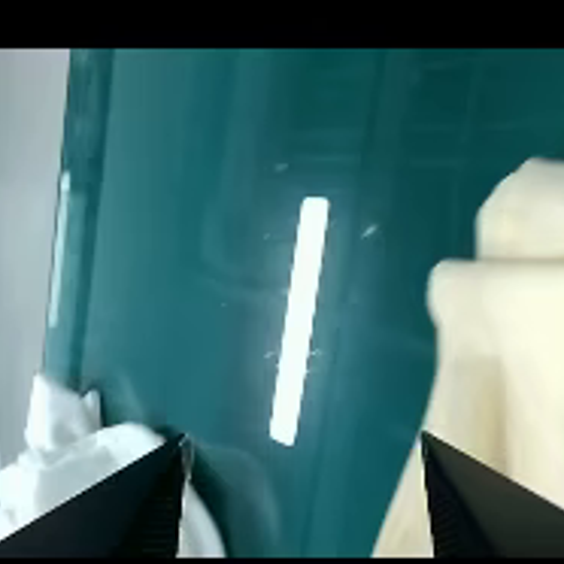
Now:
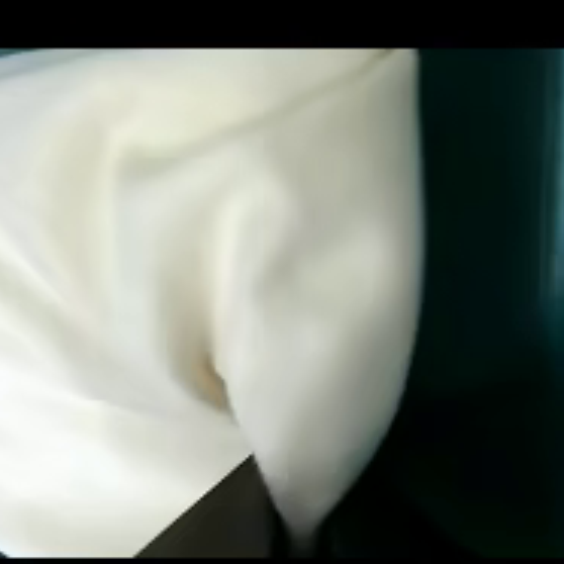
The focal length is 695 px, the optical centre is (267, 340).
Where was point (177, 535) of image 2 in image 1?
on the gripper
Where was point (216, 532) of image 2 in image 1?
on the gripper
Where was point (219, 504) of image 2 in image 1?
on the gripper
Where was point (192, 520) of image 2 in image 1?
on the gripper
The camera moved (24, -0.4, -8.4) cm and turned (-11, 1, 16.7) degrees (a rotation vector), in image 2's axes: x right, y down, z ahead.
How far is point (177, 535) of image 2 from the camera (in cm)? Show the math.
Same point in image 1: it moves with the camera, so can't triangulate
Estimated depth ~ 11.3 cm
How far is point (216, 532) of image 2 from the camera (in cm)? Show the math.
Same point in image 1: it moves with the camera, so can't triangulate
Estimated depth ~ 11.3 cm
